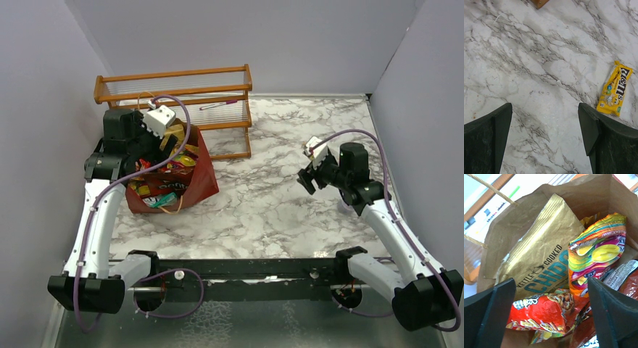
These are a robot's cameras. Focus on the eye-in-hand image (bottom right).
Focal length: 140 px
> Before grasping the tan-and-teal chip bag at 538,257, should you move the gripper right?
No.
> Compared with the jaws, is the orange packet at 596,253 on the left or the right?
Right.
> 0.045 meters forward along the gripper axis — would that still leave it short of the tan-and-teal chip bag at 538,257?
Yes.
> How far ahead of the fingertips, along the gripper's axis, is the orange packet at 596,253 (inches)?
2.9 inches.
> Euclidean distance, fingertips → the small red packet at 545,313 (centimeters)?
6.4 centimeters.
